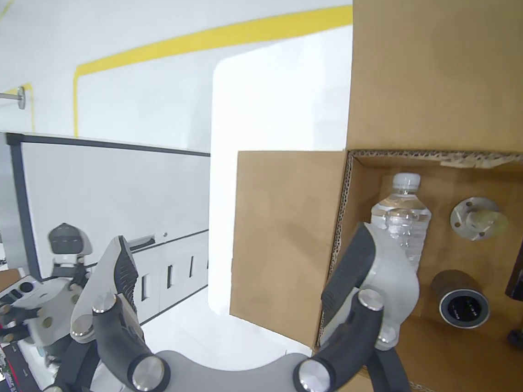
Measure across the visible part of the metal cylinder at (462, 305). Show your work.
Real span ≈ 7.6 cm
Opposite edges: (450, 269), (471, 328)
Span in pixels = √((471 − 450)² + (328 − 269)²) = 63 px
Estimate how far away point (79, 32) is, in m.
1.869
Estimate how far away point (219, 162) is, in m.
0.500
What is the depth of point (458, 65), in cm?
14.3
